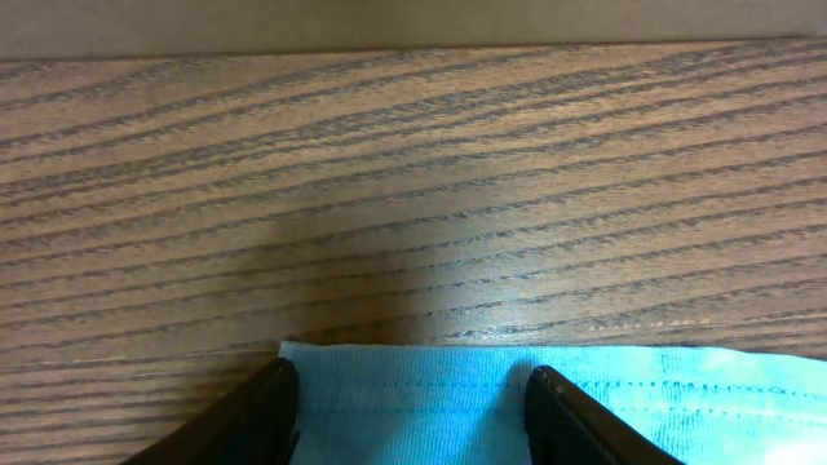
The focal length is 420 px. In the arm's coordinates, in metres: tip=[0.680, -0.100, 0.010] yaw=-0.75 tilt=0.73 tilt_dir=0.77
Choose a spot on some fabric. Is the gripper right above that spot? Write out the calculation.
Fabric: at (403, 404)
Going straight down, the gripper lands at: (409, 380)
Offset right in the picture ~ -0.002 m
Offset up in the picture ~ -0.006 m
Picture right, in the arm's axes = (cos(yaw), sin(yaw)) = (cos(-0.75), sin(-0.75)) = (0.732, -0.682)
Picture up, in the arm's axes = (-sin(yaw), cos(yaw)) = (0.682, 0.732)
Move = offset right * picture right + offset up * picture up = -0.002 * (0.732, -0.682) + (-0.006) * (0.682, 0.732) = (-0.006, -0.003) m
Target = tip + move = (0.680, -0.100) + (-0.006, -0.003) = (0.674, -0.103) m
Length of the move = sqrt((-0.006)**2 + (-0.003)**2) = 0.007 m
Lined up (within 0.02 m)? 0.007 < 0.02, so yes
